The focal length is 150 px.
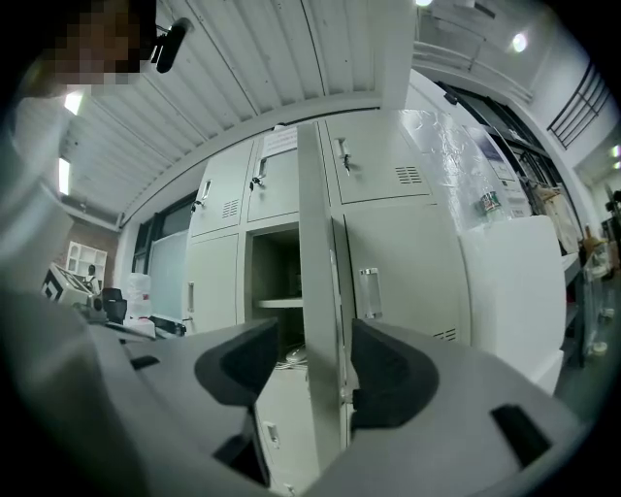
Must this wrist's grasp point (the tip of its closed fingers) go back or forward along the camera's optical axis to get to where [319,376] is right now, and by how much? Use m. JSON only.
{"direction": "back", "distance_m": 0.025}

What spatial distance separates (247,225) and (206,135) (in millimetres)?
1932

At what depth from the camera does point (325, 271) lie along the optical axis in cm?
10.0

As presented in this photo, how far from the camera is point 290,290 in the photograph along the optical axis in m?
0.68

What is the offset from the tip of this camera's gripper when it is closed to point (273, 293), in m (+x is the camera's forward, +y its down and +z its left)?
(0.412, 0.115, 0.139)

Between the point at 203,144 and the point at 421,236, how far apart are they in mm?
2403

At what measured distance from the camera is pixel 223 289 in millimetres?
399

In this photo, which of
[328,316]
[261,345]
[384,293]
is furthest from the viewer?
[384,293]

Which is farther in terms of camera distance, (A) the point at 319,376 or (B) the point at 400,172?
(B) the point at 400,172

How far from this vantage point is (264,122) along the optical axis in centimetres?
119.8

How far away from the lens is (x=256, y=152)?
1.702 ft

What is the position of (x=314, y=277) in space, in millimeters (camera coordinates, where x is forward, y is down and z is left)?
(100, 20, -1)

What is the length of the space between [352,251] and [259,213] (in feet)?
0.98

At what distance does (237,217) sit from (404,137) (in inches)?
25.04

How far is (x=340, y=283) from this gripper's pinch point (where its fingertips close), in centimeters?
23.3

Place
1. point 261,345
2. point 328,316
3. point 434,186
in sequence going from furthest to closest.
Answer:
point 434,186
point 328,316
point 261,345

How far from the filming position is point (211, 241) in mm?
458

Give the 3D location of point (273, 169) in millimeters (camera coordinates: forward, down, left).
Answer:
(468, -276, 139)

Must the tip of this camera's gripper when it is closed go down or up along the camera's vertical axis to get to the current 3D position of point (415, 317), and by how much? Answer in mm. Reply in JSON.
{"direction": "down", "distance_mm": 102}

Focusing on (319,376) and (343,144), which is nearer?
(319,376)

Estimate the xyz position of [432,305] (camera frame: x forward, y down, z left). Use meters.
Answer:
(0.264, 0.129, -0.269)

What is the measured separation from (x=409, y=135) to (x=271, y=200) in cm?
53.5

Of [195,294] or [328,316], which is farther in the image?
[195,294]

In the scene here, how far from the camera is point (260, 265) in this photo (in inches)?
18.63

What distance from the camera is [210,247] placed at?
1.487 feet

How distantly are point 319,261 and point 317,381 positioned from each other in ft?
0.28

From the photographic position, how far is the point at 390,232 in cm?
32.8
